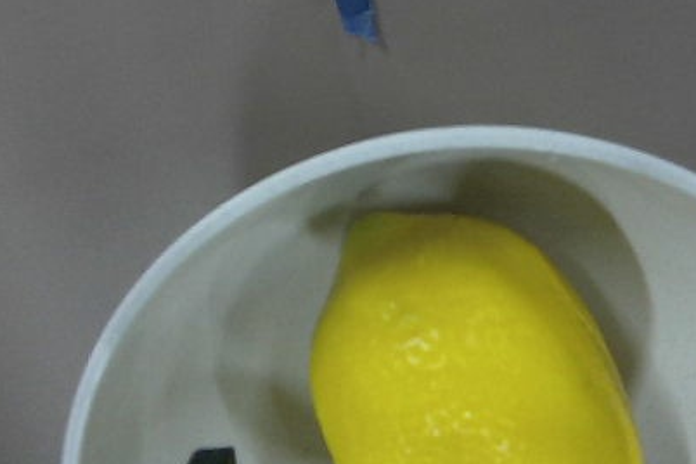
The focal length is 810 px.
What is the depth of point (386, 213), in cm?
17.8
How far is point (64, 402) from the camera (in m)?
0.220
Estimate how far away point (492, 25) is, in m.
0.189
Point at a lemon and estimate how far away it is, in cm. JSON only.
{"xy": [473, 399], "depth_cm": 14.6}
